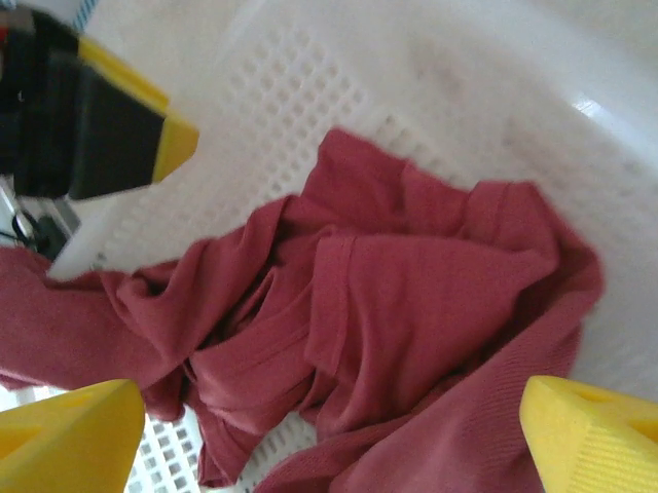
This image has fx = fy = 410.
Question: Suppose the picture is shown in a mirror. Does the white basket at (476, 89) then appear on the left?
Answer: yes

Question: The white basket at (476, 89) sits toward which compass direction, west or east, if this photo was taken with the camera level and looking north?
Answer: east

